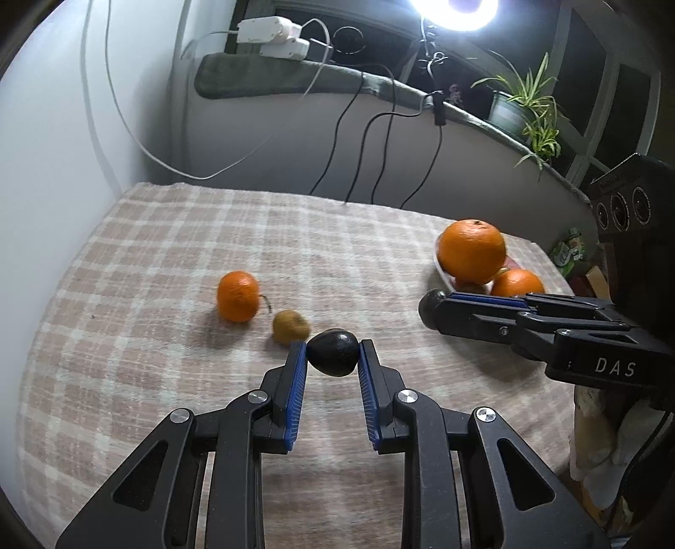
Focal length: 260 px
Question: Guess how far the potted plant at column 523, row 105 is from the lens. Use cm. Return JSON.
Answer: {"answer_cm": 39.1}

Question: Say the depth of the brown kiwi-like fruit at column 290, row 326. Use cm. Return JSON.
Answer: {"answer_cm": 17.6}

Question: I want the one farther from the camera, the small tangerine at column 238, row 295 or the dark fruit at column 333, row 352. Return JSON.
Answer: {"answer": "small tangerine"}

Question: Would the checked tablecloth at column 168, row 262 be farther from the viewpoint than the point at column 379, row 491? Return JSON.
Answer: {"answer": true}

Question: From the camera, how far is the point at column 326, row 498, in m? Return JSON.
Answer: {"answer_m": 0.111}

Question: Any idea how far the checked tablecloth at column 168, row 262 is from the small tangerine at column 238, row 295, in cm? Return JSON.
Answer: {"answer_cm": 10.2}

